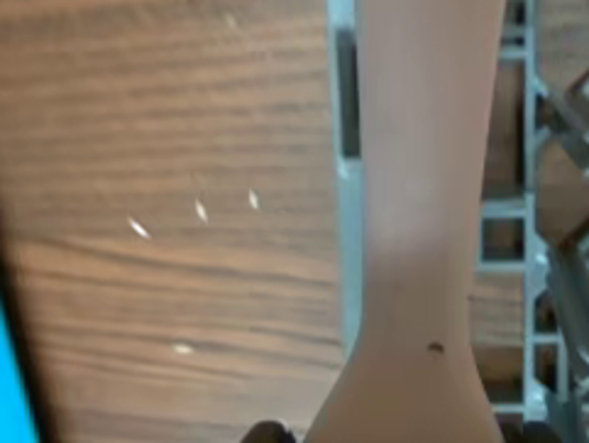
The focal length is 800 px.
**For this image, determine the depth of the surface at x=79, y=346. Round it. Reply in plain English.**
Relative to the camera, the surface at x=79, y=346 sits at a depth of 0.33 m.

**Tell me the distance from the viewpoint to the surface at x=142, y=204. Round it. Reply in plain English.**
Measured from the camera, the surface at x=142, y=204 is 0.30 m away.

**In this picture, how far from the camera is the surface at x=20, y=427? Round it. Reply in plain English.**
Judging by eye, the surface at x=20, y=427 is 0.33 m from the camera.

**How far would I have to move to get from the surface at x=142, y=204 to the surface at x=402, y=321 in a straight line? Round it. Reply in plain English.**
Measured in 3D, the distance from the surface at x=142, y=204 to the surface at x=402, y=321 is 0.22 m.

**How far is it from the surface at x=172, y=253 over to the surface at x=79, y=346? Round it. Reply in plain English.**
The segment joining the surface at x=172, y=253 and the surface at x=79, y=346 has a length of 0.06 m.

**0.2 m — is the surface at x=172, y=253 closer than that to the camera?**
no

